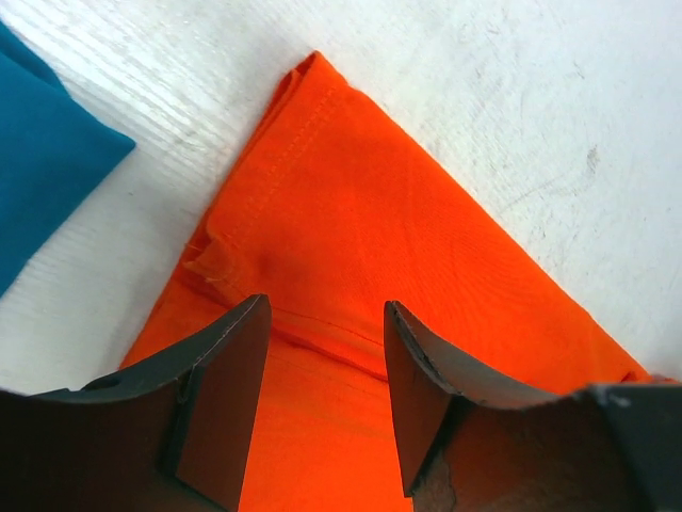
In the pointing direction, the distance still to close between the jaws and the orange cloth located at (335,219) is 6.2 cm.
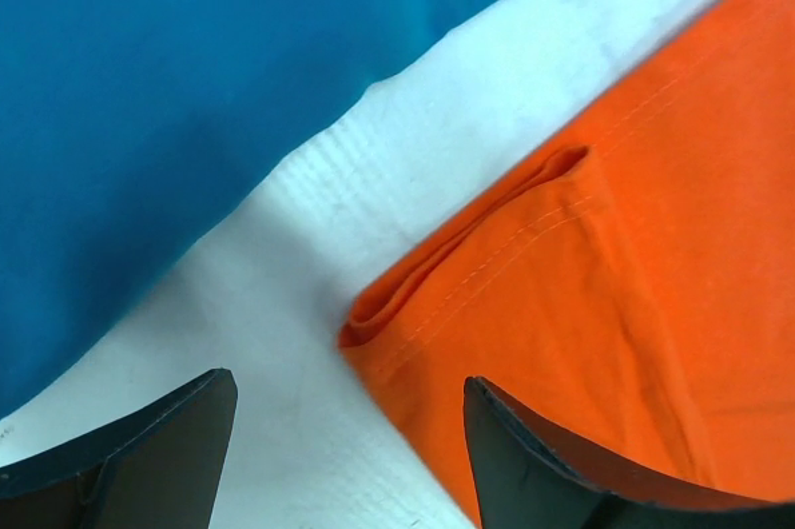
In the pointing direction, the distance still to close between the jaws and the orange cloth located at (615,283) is 5.6 cm.
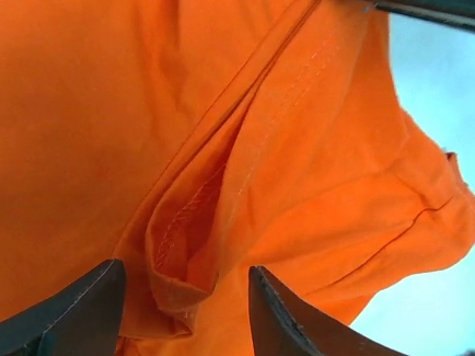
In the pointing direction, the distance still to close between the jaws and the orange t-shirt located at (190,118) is 5.8 cm.
